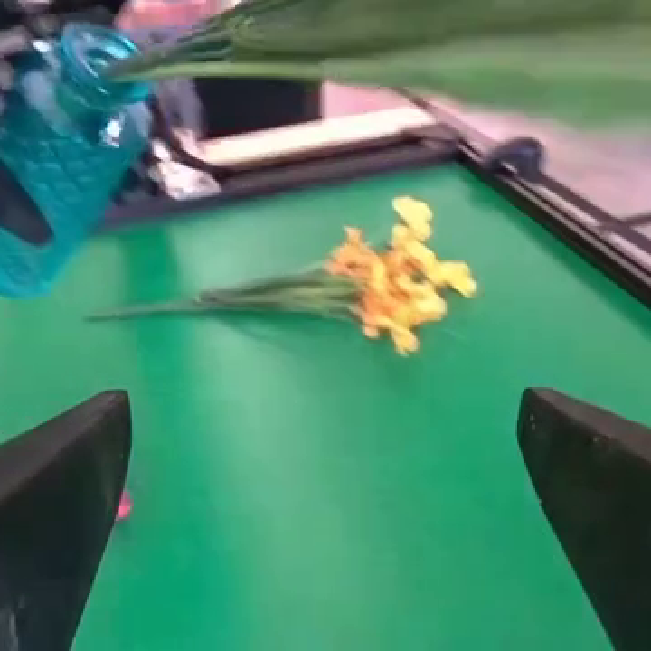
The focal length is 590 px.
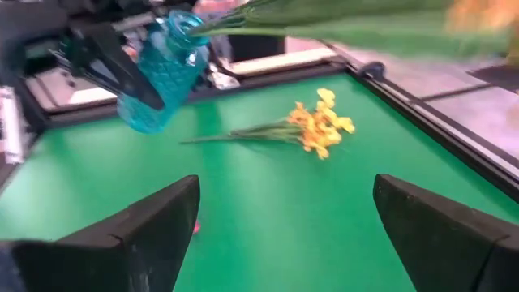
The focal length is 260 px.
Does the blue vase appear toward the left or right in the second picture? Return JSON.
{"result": "left"}

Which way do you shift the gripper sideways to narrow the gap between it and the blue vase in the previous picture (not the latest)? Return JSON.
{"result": "left"}

